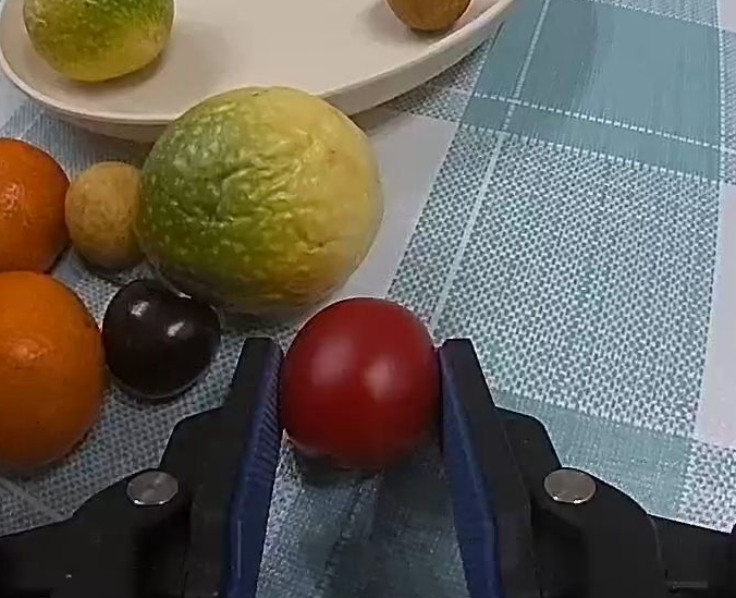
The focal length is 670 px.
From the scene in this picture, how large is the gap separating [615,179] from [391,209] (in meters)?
0.063

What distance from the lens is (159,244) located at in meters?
0.134

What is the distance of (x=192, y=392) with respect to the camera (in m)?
0.152

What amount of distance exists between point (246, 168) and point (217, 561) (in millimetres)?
77

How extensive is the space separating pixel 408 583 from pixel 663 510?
0.055 m

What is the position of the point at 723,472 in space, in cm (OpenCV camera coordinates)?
(7.7, 4.0, 12.8)

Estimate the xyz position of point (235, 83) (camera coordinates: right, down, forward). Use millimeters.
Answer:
(-43, -70, 207)

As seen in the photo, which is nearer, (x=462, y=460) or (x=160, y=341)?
(x=462, y=460)

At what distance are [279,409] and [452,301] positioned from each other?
0.058 m

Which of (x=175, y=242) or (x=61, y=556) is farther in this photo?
(x=175, y=242)

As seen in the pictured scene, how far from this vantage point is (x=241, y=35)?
0.220 metres

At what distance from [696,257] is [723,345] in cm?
2.6

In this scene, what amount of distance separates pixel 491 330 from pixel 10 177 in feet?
0.416

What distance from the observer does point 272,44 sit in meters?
0.215

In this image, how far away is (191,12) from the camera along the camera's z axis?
0.758 ft

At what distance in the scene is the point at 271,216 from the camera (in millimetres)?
126

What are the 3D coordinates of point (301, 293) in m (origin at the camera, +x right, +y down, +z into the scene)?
(-0.014, -0.001, 0.137)

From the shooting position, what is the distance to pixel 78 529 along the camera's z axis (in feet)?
0.234

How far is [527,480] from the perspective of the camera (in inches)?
3.38

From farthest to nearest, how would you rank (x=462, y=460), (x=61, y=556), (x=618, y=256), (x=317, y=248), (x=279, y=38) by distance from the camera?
(x=279, y=38) > (x=618, y=256) > (x=317, y=248) > (x=462, y=460) > (x=61, y=556)

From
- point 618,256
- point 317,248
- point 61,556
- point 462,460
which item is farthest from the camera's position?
point 618,256

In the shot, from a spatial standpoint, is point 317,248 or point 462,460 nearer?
point 462,460

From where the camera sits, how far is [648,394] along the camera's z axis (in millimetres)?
141
